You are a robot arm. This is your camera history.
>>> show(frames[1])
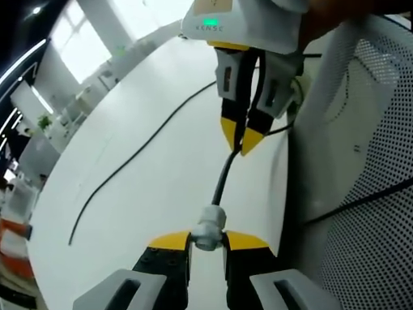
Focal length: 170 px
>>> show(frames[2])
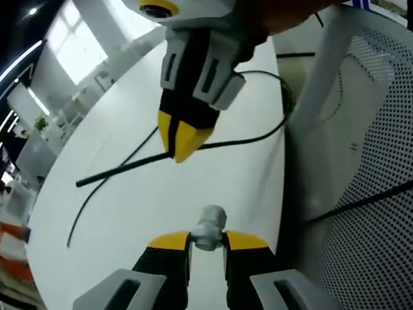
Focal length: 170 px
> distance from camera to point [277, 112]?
around 325 millimetres
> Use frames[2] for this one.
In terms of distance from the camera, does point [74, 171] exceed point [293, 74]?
nope
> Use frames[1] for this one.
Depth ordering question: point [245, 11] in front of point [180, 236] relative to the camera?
yep
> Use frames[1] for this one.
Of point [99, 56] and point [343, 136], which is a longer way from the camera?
point [99, 56]
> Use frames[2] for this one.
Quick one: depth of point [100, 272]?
around 241 millimetres
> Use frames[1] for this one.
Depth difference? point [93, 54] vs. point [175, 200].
around 2077 millimetres
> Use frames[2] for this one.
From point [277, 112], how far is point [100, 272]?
around 499 millimetres
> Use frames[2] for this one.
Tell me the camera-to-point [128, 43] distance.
around 2047 millimetres
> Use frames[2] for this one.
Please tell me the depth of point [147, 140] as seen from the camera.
around 435 millimetres
